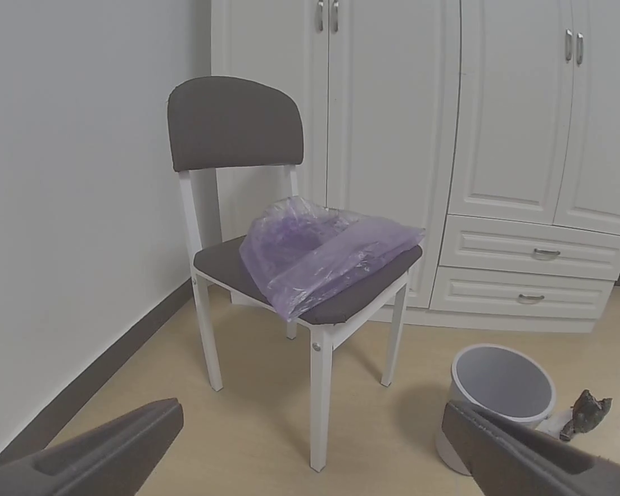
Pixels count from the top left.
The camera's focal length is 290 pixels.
**Question:** What depth does the camera see the spot at pixel (69, 214) at, in centimeters? A rough figure will do.
**Answer:** 64 centimeters.

**Question:** From the camera's point of view, which is nearer: the spot at pixel (466, 284) or the spot at pixel (113, 367)?
**Answer:** The spot at pixel (113, 367).

**Question:** Work out how far the spot at pixel (553, 354) is from the camera's viewpoint. [centimeters] A rough figure will do.
**Answer:** 84 centimeters.

**Question:** the depth at the spot at pixel (433, 268), in centimeters? A rough figure will do.
**Answer:** 97 centimeters.

**Question:** How far is the spot at pixel (547, 241) from me, looking through this camera, in centimeters? A rough figure will do.
**Answer:** 84 centimeters.

**Question:** Along the viewing direction, how far away is the spot at pixel (393, 360), in centimeters? A rough figure will do.
**Answer:** 75 centimeters.

